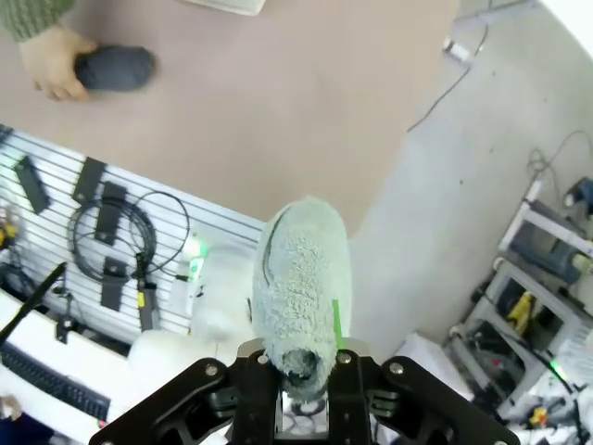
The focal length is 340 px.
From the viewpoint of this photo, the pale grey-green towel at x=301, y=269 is 0.13 m away.
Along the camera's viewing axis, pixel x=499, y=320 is 1.63 m out.
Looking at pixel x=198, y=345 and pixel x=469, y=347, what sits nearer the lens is pixel x=198, y=345.
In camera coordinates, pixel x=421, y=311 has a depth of 1.82 m.
